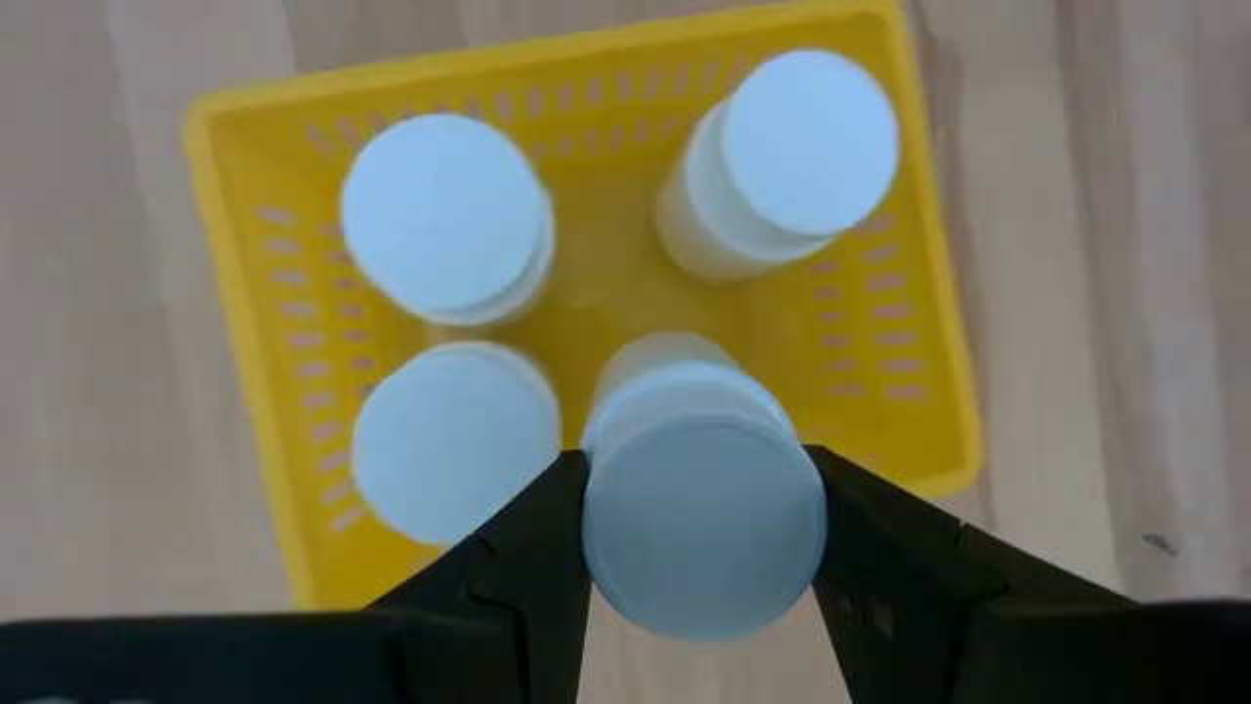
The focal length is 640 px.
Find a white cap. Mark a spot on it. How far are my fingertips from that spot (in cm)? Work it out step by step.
Where the fingertips would meet: at (689, 469), depth ≈ 11.0 cm
White cap: at (444, 204), depth ≈ 11.7 cm
Forward = object depth - fingertip depth = 11.7 - 11.0 = 0.7 cm
Right of the fingertips ≈ -4.4 cm
Down from the fingertips ≈ -4.8 cm
Straight-line distance = sqrt(forward^2 + right^2 + down^2) = sqrt(0.7^2 + (-4.4)^2 + (-4.8)^2) = 6.5 cm
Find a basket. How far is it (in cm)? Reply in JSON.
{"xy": [841, 331], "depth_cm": 17.9}
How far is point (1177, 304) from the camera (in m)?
0.215
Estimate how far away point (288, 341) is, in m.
0.139
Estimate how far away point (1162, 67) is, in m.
0.213
